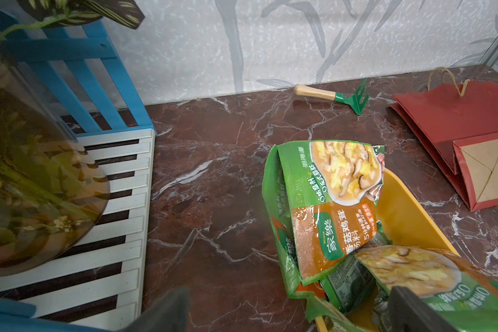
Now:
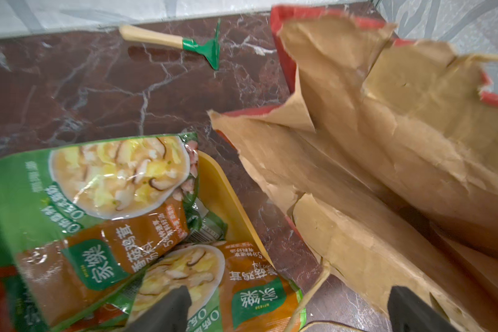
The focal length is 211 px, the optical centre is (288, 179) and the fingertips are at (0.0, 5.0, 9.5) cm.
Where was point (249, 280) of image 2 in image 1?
[488, 275]
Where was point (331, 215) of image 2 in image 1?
out of view
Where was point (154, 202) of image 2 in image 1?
[356, 197]
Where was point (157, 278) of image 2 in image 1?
[378, 259]
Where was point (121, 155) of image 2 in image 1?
[346, 152]
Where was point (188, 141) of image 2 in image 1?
[378, 153]
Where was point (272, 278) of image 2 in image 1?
out of view
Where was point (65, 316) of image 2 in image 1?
[309, 273]
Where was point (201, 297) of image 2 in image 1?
[448, 276]
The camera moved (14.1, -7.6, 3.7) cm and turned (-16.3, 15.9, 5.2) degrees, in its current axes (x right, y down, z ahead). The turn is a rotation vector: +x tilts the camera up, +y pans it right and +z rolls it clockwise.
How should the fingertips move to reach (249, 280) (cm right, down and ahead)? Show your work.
Same point in image 1: (488, 275)
Lens distortion: small
With the camera's turn undone = (488, 275) rotated by (16.3, -15.9, -5.2) degrees = (393, 187)
Shift in x = 393 - 249 = 144 px
Pixels from centre = 393 - 288 = 105 px
Depth = (focal length · move right - pixels from centre · move ahead) / shift = (211 · 14.1 - 105 · 3.7) / 144 = (2975.1 - 388.5) / 144 = 2586.6 / 144 = 18.0 cm
Right of the camera ≈ -3.4 cm
Down from the camera ≈ 8.1 cm
From the fingertips = (right, down, depth) - fingertips = (-3.4, 8.1, 18.0) - (0.0, 5.0, 9.5) = (-3.4, 3.1, 8.5) cm
Would closing now pinch that exact spot? no
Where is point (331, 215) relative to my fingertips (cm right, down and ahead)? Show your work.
Same point in image 1: out of view, so can't triangulate
Depth by eye ≈ 12.7 cm
Right of the camera ≈ 2.6 cm
Down from the camera ≈ 2.0 cm
From the fingertips = (right, down, depth) - fingertips = (2.6, 2.0, 12.7) - (0.0, 5.0, 9.5) = (2.6, -3.0, 3.2) cm
Would closing now pinch that exact spot? no
